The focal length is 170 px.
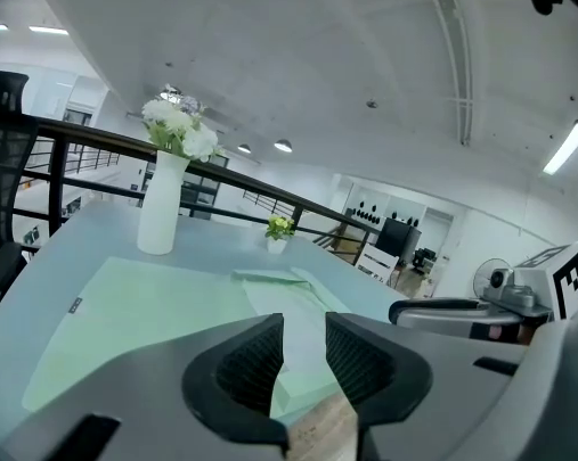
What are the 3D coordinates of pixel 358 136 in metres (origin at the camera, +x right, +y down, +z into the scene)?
(1.780, -2.485, 3.946)

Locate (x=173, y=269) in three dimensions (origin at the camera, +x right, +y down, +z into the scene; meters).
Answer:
(-0.258, 0.086, 0.347)

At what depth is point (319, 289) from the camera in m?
0.441

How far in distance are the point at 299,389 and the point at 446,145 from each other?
4510 millimetres

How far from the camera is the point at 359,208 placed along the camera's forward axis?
585.1 centimetres

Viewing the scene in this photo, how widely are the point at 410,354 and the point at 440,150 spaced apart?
442.6 cm

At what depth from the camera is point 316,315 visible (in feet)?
1.196

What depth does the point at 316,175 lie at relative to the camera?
5224 mm

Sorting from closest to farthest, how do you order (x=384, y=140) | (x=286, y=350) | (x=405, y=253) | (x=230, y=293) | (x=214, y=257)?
(x=286, y=350) → (x=230, y=293) → (x=214, y=257) → (x=405, y=253) → (x=384, y=140)

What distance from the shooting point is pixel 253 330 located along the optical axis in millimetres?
79

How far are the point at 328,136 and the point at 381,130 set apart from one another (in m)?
1.471

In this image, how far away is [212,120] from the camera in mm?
5037

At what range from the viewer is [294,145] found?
522.4cm

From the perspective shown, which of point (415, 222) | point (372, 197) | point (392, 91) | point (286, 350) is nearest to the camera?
point (286, 350)

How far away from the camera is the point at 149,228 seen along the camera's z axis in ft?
1.134

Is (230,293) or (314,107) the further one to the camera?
(314,107)

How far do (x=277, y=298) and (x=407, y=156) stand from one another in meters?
4.257

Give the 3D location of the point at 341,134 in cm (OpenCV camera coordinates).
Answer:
(140.6, -264.3, 423.8)

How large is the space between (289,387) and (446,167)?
4.267 meters

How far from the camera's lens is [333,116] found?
387.6cm

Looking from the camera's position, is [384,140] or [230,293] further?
[384,140]

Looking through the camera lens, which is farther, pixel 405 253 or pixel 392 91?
pixel 392 91

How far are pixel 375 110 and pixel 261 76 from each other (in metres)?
2.610
